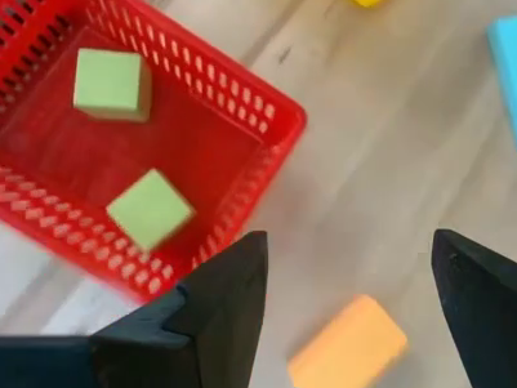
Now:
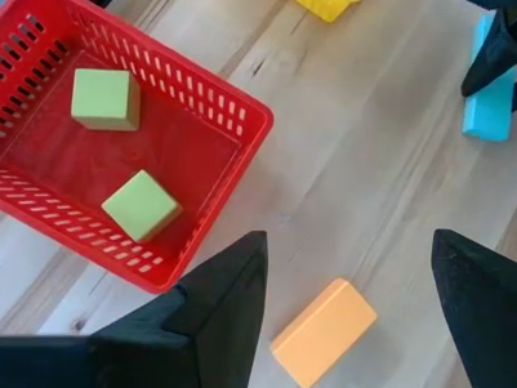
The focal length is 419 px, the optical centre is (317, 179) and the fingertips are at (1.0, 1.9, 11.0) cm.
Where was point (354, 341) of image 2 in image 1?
[382, 368]
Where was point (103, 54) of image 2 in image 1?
[111, 32]
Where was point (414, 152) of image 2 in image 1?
[452, 158]
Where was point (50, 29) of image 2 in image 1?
[50, 0]
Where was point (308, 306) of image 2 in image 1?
[329, 324]
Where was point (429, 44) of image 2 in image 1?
[476, 37]
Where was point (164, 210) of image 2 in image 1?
[177, 216]
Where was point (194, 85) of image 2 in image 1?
[215, 75]
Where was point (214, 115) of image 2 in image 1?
[235, 109]
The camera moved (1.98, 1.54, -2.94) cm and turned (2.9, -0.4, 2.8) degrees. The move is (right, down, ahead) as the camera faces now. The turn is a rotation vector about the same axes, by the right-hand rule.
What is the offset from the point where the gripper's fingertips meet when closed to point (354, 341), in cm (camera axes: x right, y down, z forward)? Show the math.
Match in image 1: (382, 368)
Lens distortion: small
Without the rotation = (382, 368) rotated by (-2.9, 0.4, -2.8) degrees = (397, 391)
Shift in y = 391 − 341 = 50 px
Pixels from centre = 391 − 179 = 212 px
Depth = (focal length × move down − pixels from centre × move ahead) ÷ shift = (419 × 1.54 − 212 × (-2.94)) ÷ 50 = (645.26 − (-623.28)) ÷ 50 = 1268.54 ÷ 50 = 25.4 cm
Right of the camera = (x − centre x) × depth ÷ focal length = (354 − 317) × 25.4 ÷ 419 = 2.2 cm
Down from the camera = (y − centre y) × depth ÷ focal length = (341 − 179) × 25.4 ÷ 419 = 9.8 cm
Offset = (right, down, depth) − fingertips = (2.2, 9.8, 25.4) − (1.0, 1.9, 11.0) = (1.2, 7.9, 14.4) cm
Would the fingertips close on that exact spot? no
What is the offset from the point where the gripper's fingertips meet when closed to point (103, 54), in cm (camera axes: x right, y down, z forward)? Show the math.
Match in image 1: (111, 32)
Lens distortion: small
Without the rotation = (111, 32) rotated by (-2.9, 0.4, -2.8) degrees = (112, 66)
Shift in y = 66 − 54 = 12 px
Pixels from centre = 66 − 179 = -113 px
Depth = (focal length × move down − pixels from centre × move ahead) ÷ shift = (419 × 1.54 − (-113) × (-2.94)) ÷ 12 = (645.26 − 332.22) ÷ 12 = 313.04 ÷ 12 = 26.1 cm
Right of the camera = (x − centre x) × depth ÷ focal length = (103 − 317) × 26.1 ÷ 419 = -13.3 cm
Down from the camera = (y − centre y) × depth ÷ focal length = (54 − 179) × 26.1 ÷ 419 = -7.8 cm
Offset = (right, down, depth) − fingertips = (-13.3, -7.8, 26.1) − (1.0, 1.9, 11.0) = (-14.3, -9.7, 15.1) cm
Would the fingertips close on that exact spot? no
